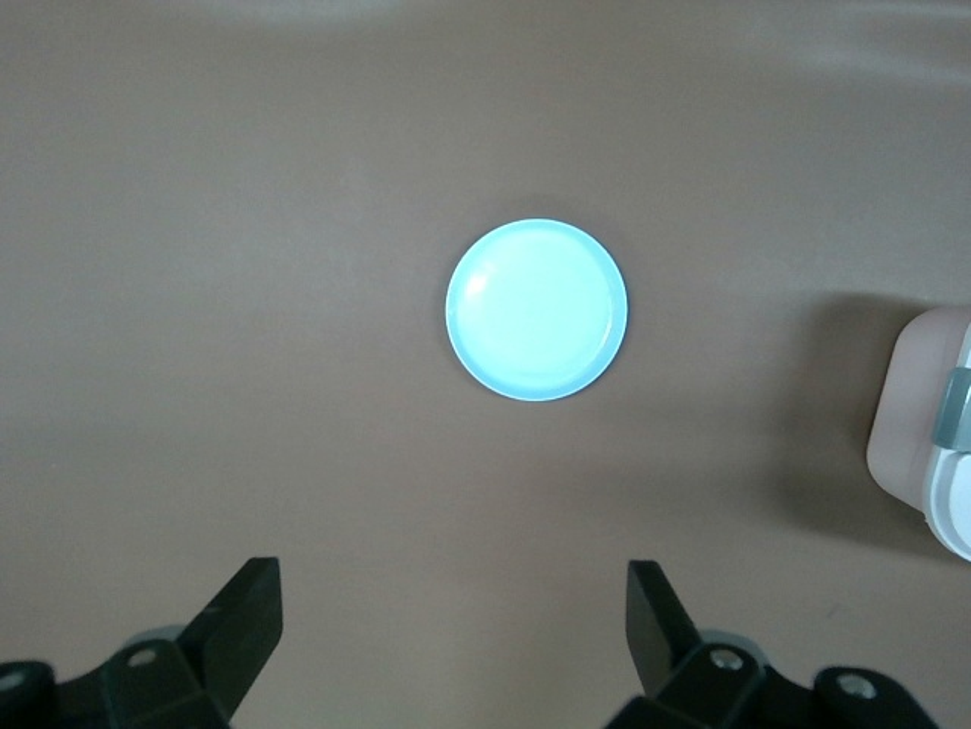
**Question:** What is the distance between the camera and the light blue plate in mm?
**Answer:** 613

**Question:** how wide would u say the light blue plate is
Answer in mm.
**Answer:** 185

